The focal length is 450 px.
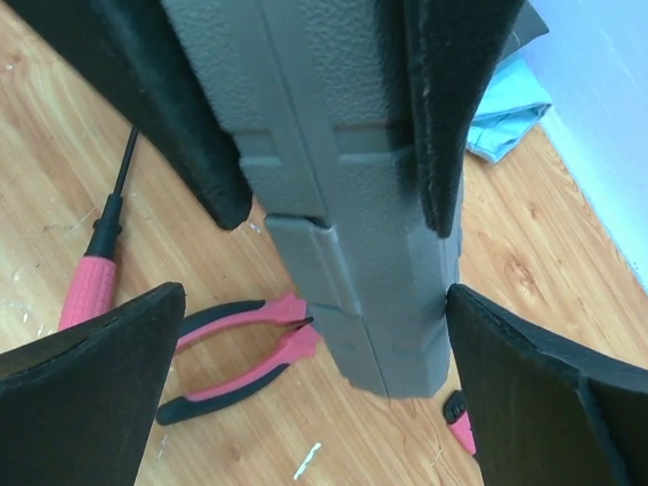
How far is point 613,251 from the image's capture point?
482 millimetres

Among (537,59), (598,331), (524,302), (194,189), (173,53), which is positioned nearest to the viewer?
(173,53)

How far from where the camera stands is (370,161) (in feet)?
0.282

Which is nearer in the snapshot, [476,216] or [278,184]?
[278,184]

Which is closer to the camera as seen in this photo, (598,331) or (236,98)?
(236,98)

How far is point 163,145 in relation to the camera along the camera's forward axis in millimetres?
92

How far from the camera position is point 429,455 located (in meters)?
0.323

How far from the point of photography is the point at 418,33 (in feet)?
0.212

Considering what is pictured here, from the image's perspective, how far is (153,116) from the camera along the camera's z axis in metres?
0.085

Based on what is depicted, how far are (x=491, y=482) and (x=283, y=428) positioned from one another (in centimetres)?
19.6

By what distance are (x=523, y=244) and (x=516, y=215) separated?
3.0cm

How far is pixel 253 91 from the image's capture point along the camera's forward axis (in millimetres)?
79

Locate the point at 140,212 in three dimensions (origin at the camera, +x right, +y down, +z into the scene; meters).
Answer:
(-0.115, -0.019, 0.281)

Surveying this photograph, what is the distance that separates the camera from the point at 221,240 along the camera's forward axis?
11.77 inches

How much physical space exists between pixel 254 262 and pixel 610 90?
1.317 feet

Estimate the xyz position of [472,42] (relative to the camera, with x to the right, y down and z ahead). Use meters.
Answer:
(0.022, -0.029, 0.063)

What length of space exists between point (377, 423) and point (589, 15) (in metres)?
0.427

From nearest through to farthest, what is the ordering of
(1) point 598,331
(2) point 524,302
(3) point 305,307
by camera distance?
(3) point 305,307
(2) point 524,302
(1) point 598,331

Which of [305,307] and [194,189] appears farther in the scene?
[305,307]

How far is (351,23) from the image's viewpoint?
6.5cm

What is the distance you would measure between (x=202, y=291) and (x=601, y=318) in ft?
1.303

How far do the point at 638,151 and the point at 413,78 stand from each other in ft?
1.626

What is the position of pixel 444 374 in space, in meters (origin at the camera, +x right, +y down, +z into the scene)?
(0.047, 0.051, 0.172)
